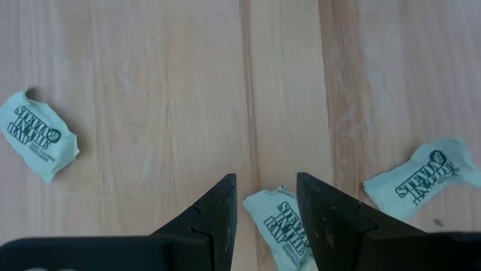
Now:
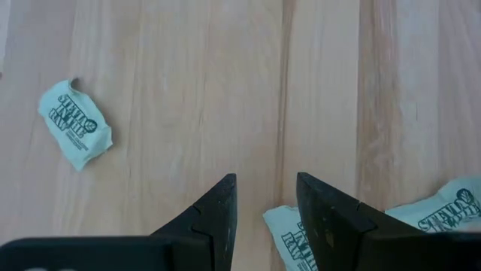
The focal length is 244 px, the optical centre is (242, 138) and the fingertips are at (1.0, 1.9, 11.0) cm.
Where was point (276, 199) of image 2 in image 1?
[254, 184]
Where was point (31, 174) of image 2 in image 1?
out of view
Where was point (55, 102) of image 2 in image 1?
[11, 115]
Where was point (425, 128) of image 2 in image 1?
[394, 95]
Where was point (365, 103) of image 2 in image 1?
[333, 79]
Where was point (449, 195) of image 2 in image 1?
[422, 158]
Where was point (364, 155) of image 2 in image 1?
[336, 130]
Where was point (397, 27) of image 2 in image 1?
out of view
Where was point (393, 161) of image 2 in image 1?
[366, 131]
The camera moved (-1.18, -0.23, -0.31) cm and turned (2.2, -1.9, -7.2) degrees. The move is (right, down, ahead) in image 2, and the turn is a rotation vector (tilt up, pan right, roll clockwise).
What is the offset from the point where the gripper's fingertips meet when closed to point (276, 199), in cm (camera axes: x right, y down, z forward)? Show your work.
In image 1: (254, 184)
Lens distortion: small
Corrected for the turn = (254, 184) rotated by (-2.2, 1.9, 7.2) degrees = (256, 196)
Parallax in x = 256 - 276 = -20 px
Pixels from centre = 256 - 242 = 14 px
Depth = (focal length * move right - pixels from centre * move ahead) / parallax = (244 * (-1.18) - 14 * (-0.31)) / (-20) = (-287.92 - (-4.34)) / (-20) = -283.58 / (-20) = 14.2 cm
Right of the camera = (x - centre x) * depth / focal length = (276 - 242) * 14.2 / 244 = 2.0 cm
Down from the camera = (y - centre y) * depth / focal length = (199 - 138) * 14.2 / 244 = 3.5 cm
Offset = (right, down, depth) - fingertips = (2.0, 3.5, 14.2) - (1.0, 1.9, 11.0) = (1.0, 1.6, 3.2) cm
Between the fingers? no
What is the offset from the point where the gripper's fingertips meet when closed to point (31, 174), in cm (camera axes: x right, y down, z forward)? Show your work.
In image 1: out of view, so can't triangulate
Depth by eye ≈ 15.3 cm
Right of the camera ≈ -13.4 cm
Down from the camera ≈ 2.3 cm
Offset = (right, down, depth) - fingertips = (-13.4, 2.3, 15.3) - (1.0, 1.9, 11.0) = (-14.4, 0.4, 4.3) cm
Between the fingers? no
